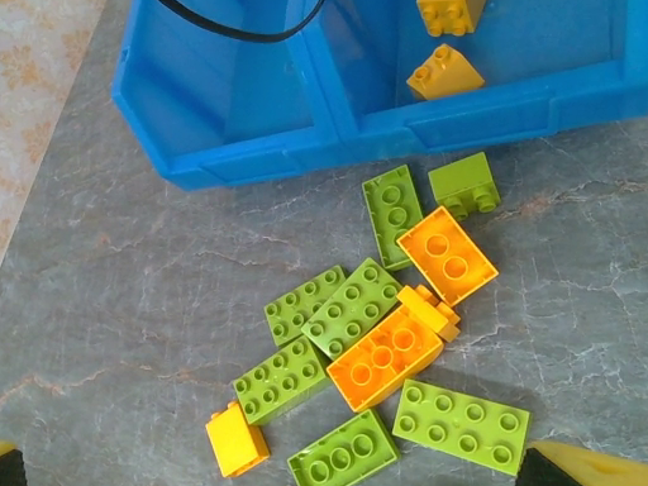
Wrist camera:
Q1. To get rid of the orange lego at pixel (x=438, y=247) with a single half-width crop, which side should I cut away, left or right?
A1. Right.

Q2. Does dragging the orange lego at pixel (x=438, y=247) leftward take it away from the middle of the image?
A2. No.

